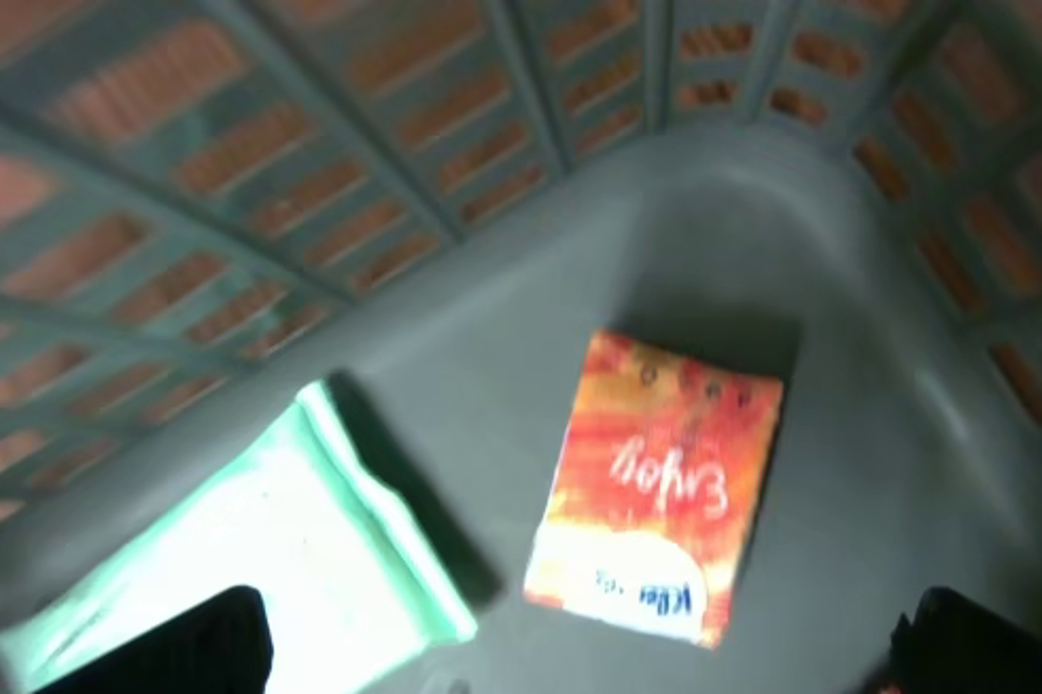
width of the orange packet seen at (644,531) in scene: 5.2 centimetres.
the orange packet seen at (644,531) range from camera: 17.8 centimetres.
